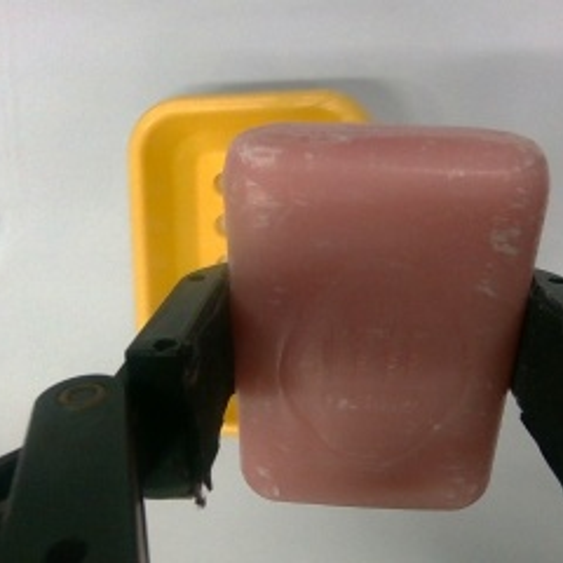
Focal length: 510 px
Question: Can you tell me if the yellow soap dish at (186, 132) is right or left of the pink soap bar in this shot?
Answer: left

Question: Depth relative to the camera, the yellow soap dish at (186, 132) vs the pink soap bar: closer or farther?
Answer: farther

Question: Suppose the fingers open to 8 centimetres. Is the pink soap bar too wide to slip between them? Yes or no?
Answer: no

